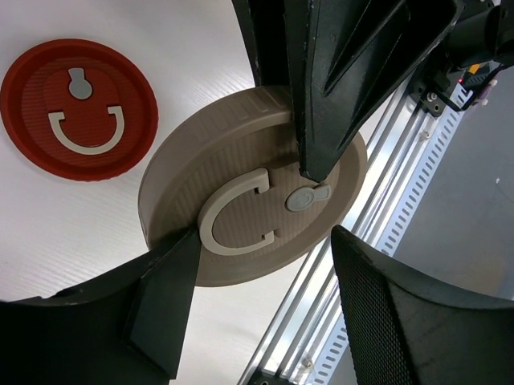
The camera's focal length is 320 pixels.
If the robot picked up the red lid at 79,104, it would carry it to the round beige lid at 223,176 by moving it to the right in the frame.
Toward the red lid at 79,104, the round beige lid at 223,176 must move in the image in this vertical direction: up.
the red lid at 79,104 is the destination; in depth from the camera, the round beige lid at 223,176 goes farther
